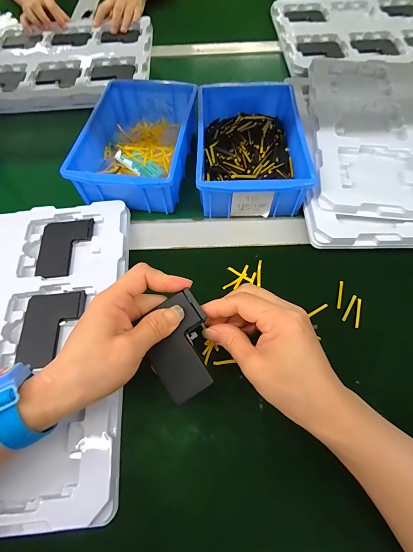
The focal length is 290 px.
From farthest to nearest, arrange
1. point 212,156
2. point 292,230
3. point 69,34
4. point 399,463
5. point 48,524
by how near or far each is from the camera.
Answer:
point 69,34
point 212,156
point 292,230
point 48,524
point 399,463

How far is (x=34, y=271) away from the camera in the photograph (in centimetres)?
33.6

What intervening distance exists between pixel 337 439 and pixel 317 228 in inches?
8.46

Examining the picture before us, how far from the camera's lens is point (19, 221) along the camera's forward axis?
35.6cm

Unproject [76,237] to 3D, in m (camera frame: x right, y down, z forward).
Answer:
(-0.158, -0.047, 0.352)

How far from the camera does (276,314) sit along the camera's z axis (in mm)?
210

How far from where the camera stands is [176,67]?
1.937ft

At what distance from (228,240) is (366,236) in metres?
0.156

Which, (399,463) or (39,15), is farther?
(39,15)

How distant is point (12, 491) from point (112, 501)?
0.083m

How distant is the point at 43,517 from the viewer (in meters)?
0.218

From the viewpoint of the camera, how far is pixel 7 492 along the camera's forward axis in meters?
0.234

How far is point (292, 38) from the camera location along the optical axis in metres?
0.549

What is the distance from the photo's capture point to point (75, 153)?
1.179ft

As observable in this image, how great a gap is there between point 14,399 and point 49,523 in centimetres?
10.8

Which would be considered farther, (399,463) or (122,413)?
(122,413)

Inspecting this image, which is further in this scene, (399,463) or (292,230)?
(292,230)

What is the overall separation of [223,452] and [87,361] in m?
0.145

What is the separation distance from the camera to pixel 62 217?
14.39 inches

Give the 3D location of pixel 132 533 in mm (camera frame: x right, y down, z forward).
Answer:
(-57, 197, 222)

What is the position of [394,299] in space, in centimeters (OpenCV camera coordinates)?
(20.6, 2.6, 31.8)

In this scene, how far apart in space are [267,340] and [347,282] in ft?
0.540

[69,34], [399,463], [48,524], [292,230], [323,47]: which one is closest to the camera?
[399,463]
